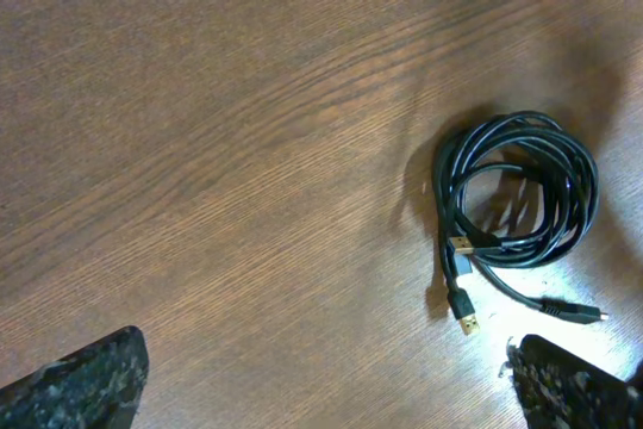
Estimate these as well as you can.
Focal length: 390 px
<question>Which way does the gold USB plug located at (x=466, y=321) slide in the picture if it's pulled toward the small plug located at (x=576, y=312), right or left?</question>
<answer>right</answer>
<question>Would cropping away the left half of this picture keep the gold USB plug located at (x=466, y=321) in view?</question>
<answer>yes</answer>
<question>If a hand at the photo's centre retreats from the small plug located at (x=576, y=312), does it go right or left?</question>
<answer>left</answer>
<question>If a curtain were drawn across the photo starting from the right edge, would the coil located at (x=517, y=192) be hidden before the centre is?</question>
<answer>yes</answer>
